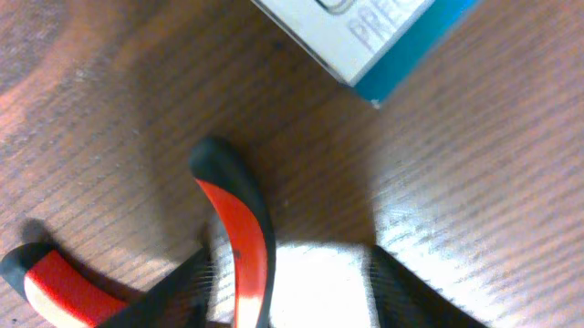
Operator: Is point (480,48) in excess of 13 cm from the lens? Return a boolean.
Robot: False
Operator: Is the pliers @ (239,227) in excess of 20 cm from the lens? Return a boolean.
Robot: False
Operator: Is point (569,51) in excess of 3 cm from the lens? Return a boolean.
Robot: True
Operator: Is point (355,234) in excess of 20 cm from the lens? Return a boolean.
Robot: False
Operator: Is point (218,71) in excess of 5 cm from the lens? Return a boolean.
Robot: True
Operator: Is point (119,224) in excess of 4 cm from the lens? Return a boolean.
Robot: True
